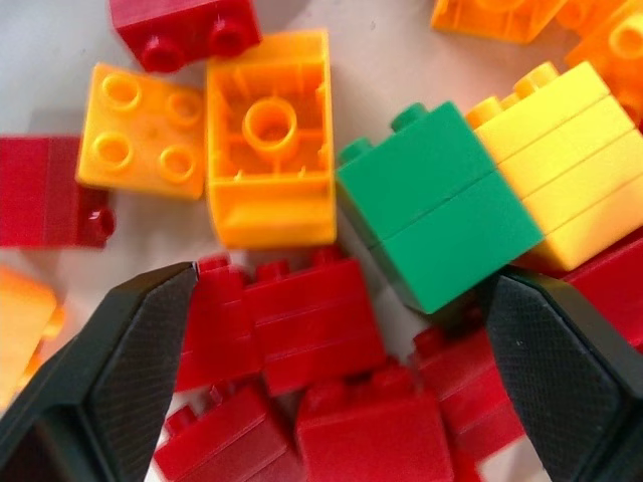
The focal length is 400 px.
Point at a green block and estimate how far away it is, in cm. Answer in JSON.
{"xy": [392, 183], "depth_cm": 8.7}
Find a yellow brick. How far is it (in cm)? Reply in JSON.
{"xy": [532, 168], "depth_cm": 8.8}
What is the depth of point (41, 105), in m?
0.114
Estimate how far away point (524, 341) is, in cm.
7.7
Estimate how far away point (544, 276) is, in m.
0.078
